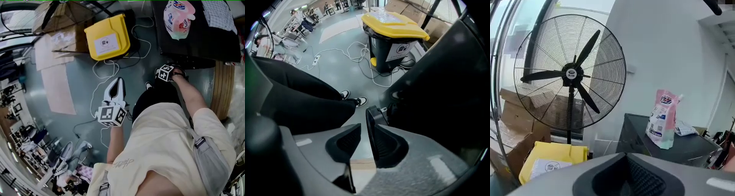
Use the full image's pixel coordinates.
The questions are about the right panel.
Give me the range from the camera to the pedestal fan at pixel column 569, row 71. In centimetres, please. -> 50.6 centimetres
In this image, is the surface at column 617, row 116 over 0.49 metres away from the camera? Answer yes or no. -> yes
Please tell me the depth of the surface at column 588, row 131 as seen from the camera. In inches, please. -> 37.9 inches
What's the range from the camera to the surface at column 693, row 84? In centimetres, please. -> 101.2 centimetres
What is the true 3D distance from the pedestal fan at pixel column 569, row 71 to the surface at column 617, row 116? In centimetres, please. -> 65.9 centimetres
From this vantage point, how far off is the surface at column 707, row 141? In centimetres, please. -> 40.8 centimetres
